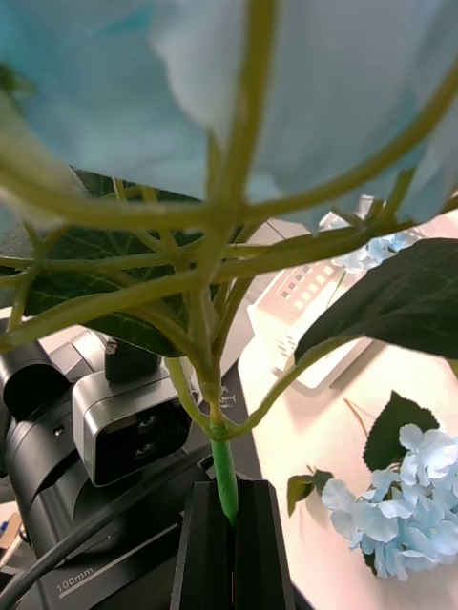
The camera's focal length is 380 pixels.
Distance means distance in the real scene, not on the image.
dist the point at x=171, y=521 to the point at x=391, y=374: 51 cm
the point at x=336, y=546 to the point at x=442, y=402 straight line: 24 cm
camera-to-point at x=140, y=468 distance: 16 cm
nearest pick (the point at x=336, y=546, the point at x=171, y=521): the point at x=171, y=521
